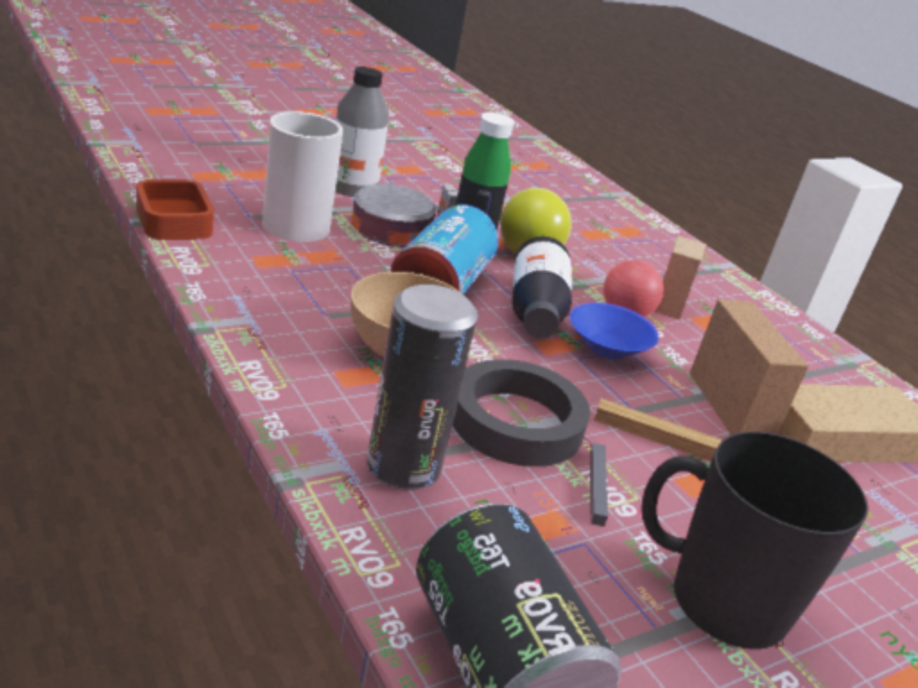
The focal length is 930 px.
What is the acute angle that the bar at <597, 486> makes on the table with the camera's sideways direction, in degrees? 83°.
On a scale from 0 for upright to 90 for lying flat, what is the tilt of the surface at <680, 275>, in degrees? 0°.
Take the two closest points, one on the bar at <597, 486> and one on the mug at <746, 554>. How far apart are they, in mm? 35 mm.
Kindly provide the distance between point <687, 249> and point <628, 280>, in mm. 78 mm.
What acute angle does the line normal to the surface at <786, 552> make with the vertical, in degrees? 88°.
